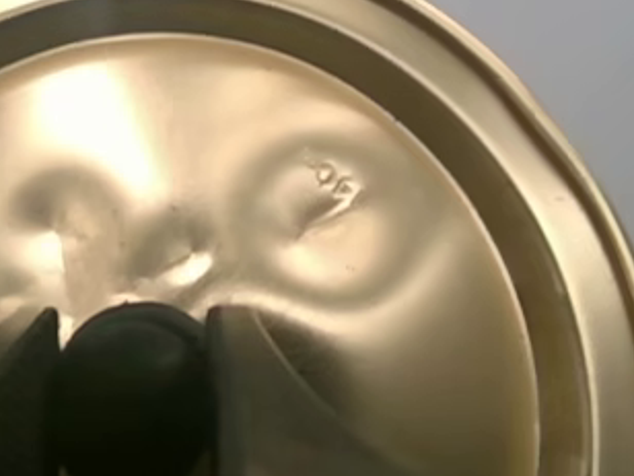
Does the camera see the spot at pixel (147,472) at a greater distance than the spot at pixel (103,184)? Yes or no? Answer: no
What depth would a depth sensor at the camera report for the spot at pixel (542,248)? Answer: 14.4 centimeters
In the actual world, the spot at pixel (77,170) is how far from the spot at pixel (295,137)? Answer: 4.1 centimeters
Length of the straight line joining the spot at pixel (103,223) and the spot at pixel (147,472)? Answer: 4.5 centimeters
Compute the depth of the spot at pixel (256,42) in camera coordinates. Answer: 15.1 centimeters
Estimate the distance between the camera and the spot at pixel (103,223). Answer: 14.2 centimeters
